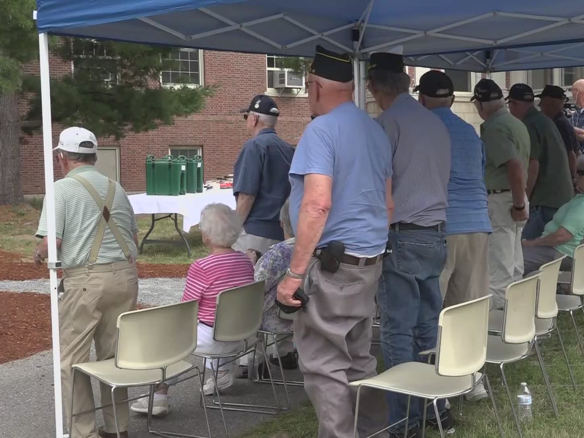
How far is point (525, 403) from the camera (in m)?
4.555
